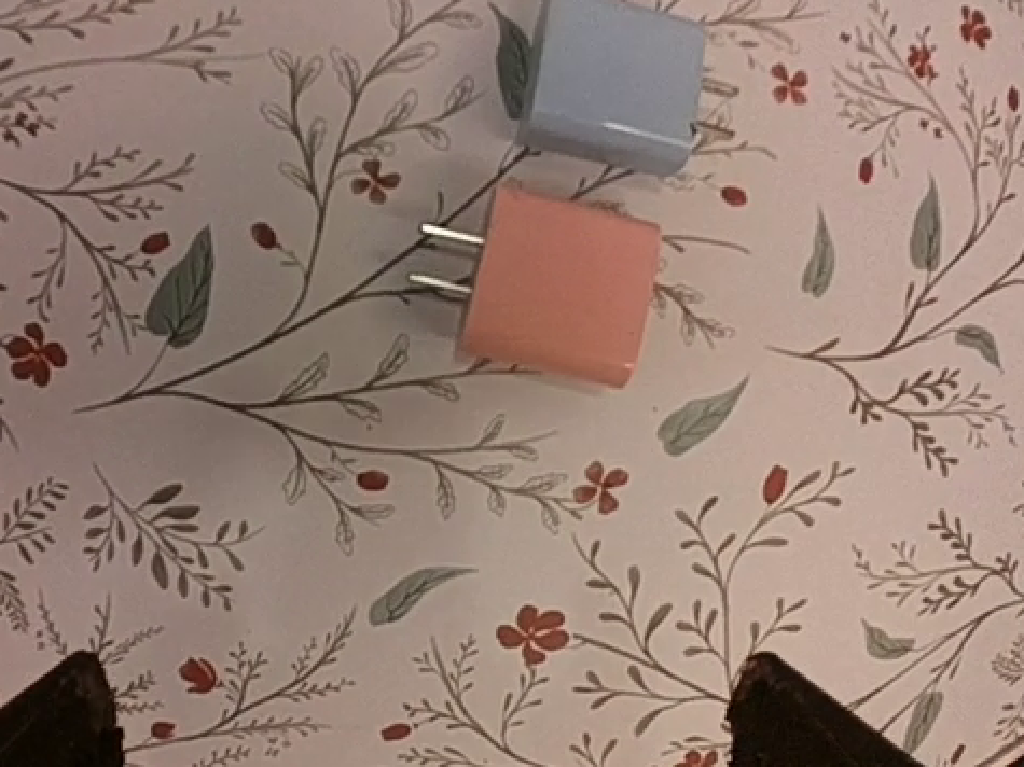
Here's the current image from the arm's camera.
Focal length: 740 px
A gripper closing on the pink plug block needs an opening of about 41 millimeters.
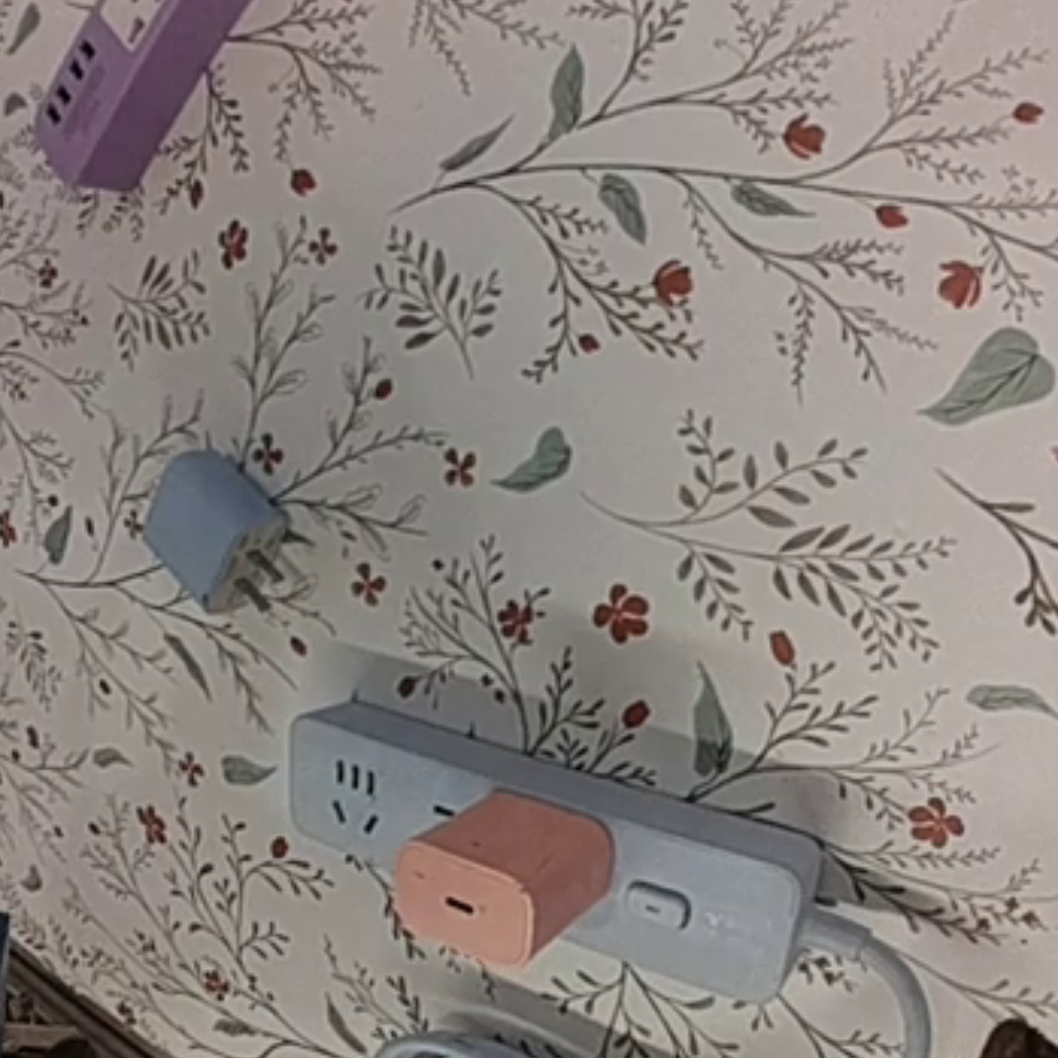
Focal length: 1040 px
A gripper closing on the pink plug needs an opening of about 51 millimeters.
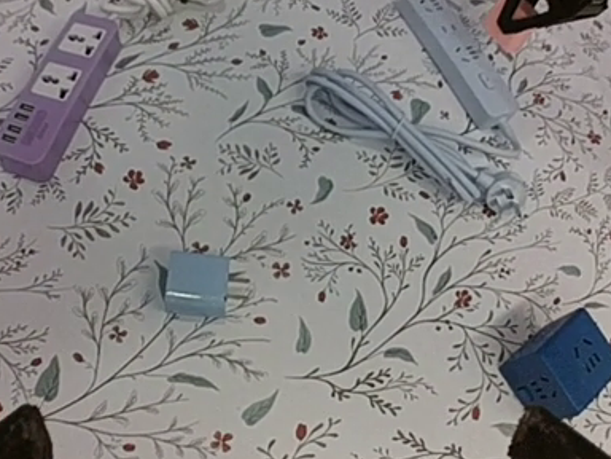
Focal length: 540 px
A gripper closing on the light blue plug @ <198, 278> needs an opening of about 41 millimeters.
